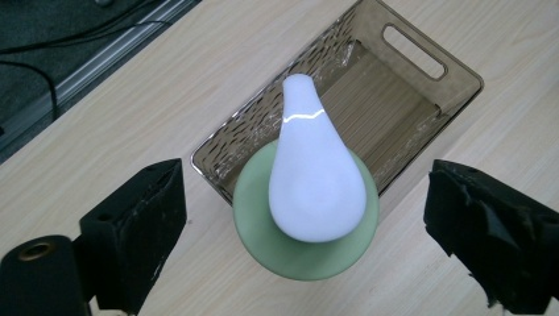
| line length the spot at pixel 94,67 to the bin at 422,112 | 119.0 cm. |
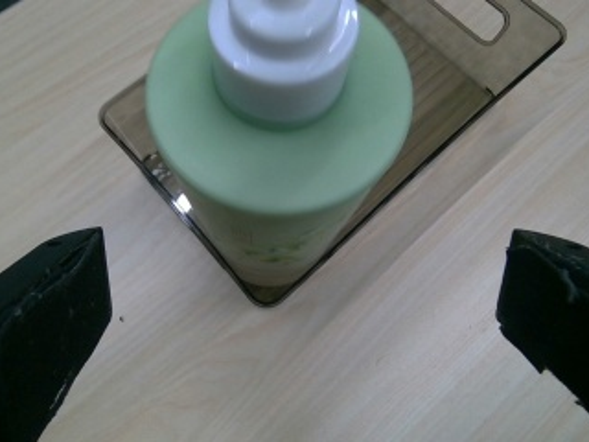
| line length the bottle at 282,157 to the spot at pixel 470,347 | 24.0 cm. |
